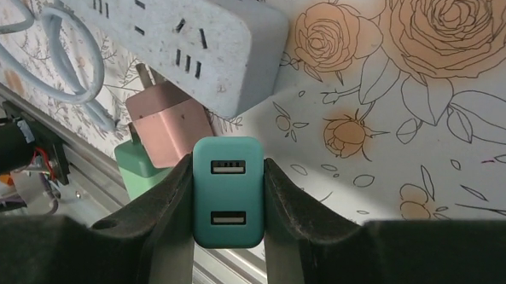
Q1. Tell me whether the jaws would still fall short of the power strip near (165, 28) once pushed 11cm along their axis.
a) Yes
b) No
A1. b) No

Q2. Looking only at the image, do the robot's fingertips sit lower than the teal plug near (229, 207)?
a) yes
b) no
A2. b) no

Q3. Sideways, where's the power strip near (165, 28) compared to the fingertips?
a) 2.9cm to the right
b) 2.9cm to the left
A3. b) 2.9cm to the left

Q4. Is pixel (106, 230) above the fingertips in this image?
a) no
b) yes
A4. a) no

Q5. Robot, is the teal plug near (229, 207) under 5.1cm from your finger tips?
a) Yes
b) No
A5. a) Yes

